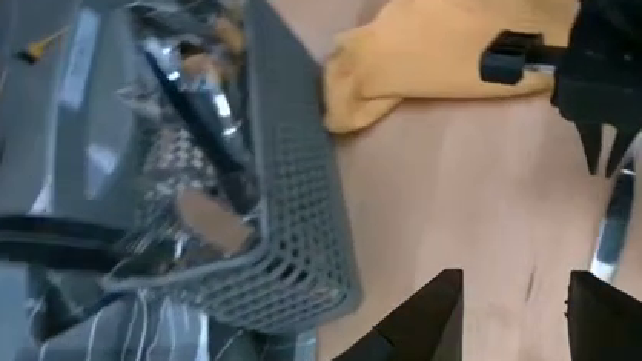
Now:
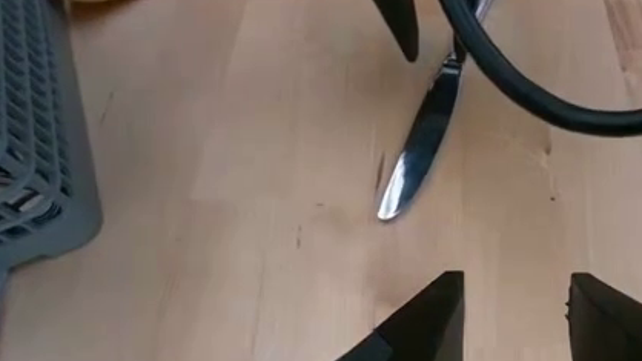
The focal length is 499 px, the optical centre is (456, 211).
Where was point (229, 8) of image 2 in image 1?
[433, 135]
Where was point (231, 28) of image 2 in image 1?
[434, 153]
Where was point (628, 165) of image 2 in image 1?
out of view
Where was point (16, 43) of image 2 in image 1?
[319, 189]
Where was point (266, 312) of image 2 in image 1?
out of view
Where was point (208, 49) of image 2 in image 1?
[420, 171]
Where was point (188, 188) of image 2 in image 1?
[410, 280]
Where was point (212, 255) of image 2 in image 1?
hidden
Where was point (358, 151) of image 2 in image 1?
[517, 264]
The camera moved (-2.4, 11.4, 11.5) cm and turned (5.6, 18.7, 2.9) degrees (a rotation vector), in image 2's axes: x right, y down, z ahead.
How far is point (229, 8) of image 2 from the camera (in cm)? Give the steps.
Same point in image 1: (433, 135)
Lens distortion: small
With the camera's turn undone = (433, 135) rotated by (-5.6, -18.7, -2.9) degrees = (259, 187)
Parallax in y = 187 - 8 = 179 px
Pixels from centre = 187 - 211 = -24 px
Depth = (focal length * move down - pixels from centre * move ahead) / parallax = (499 * 11.4 - (-24) * 11.5) / 179 = (5688.6 - (-276)) / 179 = 5964.6 / 179 = 33.3 cm
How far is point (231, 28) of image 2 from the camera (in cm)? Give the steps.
Same point in image 1: (434, 153)
Lens distortion: small
With the camera's turn undone = (434, 153) rotated by (-5.6, -18.7, -2.9) degrees = (261, 206)
Parallax in y = 206 - 28 = 178 px
Pixels from centre = 206 - 211 = -5 px
Depth = (focal length * move down - pixels from centre * move ahead) / parallax = (499 * 11.4 - (-5) * 11.5) / 178 = (5688.6 - (-57.5)) / 178 = 5746.1 / 178 = 32.3 cm
